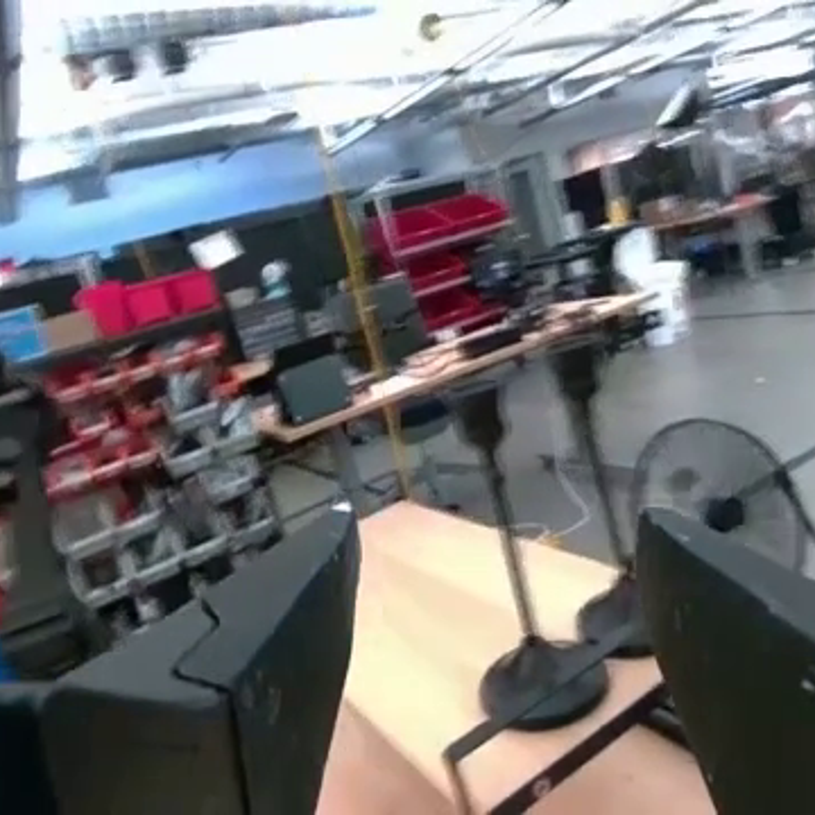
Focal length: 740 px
Left or right: which way must the jaws travel to line up with the candle stick holder seen at x=526, y=671? Tell me briefly.
Answer: Right, as far as I can tell.
wrist cam: the candle stick holder seen at x=526, y=671 above or below the jaws' center line, how far
Tell me briefly.
Answer: 20.6cm down.
